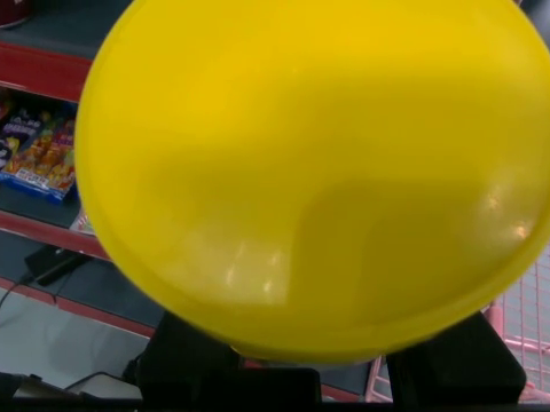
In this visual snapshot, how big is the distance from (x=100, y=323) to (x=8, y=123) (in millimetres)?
603

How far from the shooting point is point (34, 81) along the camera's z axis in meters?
0.346

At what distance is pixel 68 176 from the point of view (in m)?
0.747

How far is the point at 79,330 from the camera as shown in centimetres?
110.1

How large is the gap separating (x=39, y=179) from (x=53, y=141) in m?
0.099

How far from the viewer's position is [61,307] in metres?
1.087

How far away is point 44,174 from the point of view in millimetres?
746

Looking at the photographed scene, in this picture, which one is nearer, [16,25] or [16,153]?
[16,25]

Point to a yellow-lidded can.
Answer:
(324, 172)

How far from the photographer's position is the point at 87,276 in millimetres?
1094

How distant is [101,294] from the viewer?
1.068 m

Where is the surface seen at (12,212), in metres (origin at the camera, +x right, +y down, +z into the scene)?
(-0.517, 0.012, 0.730)

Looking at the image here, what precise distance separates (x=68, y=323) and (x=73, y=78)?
1005mm

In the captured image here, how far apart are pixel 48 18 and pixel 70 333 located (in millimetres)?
1005

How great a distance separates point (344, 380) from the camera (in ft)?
3.070

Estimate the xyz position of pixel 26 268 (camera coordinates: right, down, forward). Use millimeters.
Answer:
(-722, 182, 1081)
